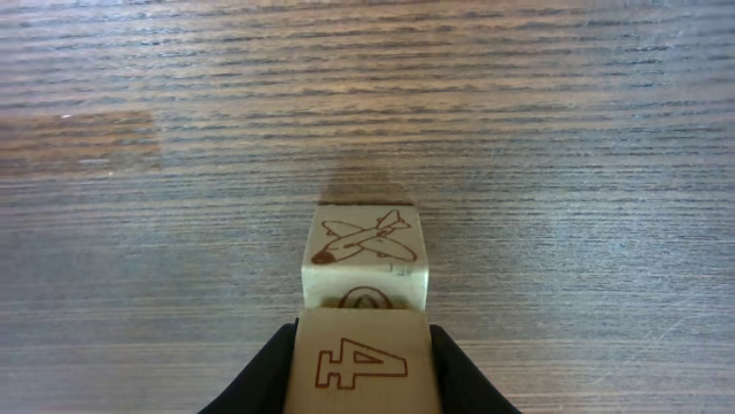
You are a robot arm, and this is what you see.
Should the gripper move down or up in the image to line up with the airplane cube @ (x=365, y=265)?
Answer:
up
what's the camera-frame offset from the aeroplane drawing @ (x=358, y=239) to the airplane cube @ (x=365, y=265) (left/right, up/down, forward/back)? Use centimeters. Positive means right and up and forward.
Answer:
[0.2, -0.5, -0.8]
